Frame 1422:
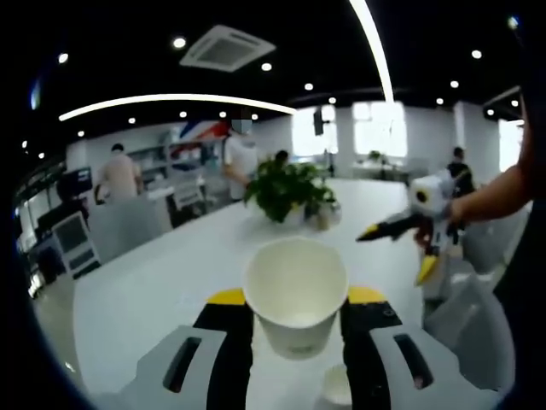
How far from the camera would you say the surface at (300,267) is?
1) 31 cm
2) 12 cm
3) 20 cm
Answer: 2) 12 cm
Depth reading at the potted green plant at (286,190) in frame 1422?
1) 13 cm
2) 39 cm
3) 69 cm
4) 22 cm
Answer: 3) 69 cm
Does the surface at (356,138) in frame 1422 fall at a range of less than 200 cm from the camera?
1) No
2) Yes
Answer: 1) No
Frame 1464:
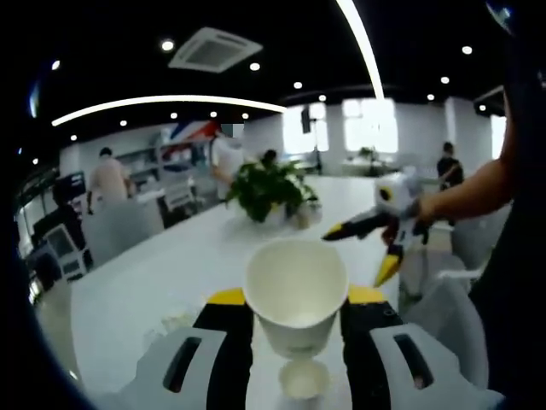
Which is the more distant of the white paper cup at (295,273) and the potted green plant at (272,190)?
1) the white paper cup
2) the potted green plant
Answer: 2) the potted green plant
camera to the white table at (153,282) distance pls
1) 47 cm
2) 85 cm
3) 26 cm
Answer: 1) 47 cm
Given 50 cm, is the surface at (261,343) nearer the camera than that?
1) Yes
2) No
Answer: 1) Yes
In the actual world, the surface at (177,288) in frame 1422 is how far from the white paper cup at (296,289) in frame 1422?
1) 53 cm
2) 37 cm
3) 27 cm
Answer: 1) 53 cm
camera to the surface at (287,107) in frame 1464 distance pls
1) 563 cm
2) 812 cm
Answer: 1) 563 cm
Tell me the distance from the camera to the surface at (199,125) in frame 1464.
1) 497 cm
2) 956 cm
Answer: 1) 497 cm
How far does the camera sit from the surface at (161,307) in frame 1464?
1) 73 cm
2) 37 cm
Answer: 2) 37 cm
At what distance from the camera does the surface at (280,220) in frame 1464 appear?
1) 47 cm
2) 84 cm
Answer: 2) 84 cm
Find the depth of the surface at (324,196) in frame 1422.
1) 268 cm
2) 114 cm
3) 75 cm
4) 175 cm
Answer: 3) 75 cm
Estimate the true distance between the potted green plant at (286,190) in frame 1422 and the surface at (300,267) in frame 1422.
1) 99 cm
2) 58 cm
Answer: 2) 58 cm
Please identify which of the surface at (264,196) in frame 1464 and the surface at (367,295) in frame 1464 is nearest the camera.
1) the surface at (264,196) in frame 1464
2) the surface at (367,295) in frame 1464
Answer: 2) the surface at (367,295) in frame 1464
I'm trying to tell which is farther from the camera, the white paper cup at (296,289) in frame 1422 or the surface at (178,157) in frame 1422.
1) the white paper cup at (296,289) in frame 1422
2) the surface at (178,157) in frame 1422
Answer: 2) the surface at (178,157) in frame 1422
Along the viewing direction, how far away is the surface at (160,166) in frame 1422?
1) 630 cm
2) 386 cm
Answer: 2) 386 cm
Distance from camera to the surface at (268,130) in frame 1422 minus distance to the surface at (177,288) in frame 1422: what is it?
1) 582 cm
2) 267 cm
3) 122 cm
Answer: 1) 582 cm
